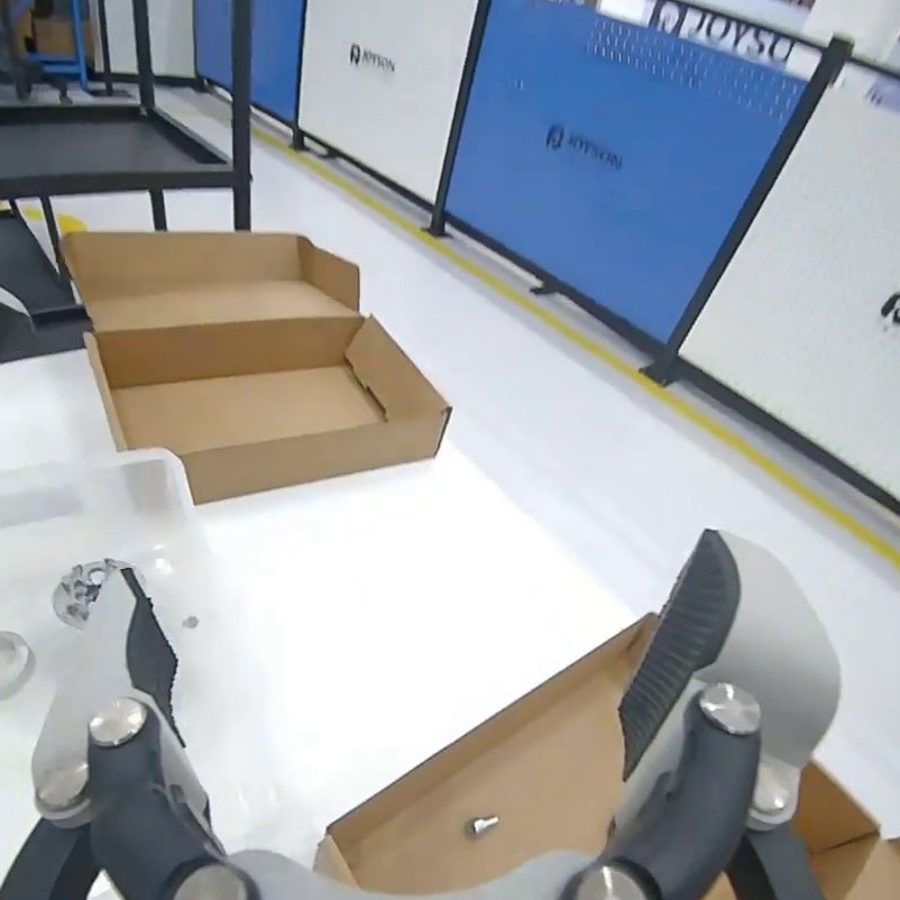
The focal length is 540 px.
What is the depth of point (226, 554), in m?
0.448
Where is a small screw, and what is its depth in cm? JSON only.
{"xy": [483, 823], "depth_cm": 34.1}
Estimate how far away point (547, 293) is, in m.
2.220
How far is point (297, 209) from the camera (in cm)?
232.8
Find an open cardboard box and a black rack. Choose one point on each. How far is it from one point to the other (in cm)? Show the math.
Open cardboard box: at (263, 372), depth: about 66.0 cm
Black rack: at (14, 146), depth: about 63.1 cm
Offset in the image plane: about 42.2 cm
Depth offset = 66.0 - 63.1 = 2.9 cm
Distance = sqrt(offset in the image plane^2 + depth offset^2) = sqrt(42.2^2 + 2.9^2) = 42.3 cm
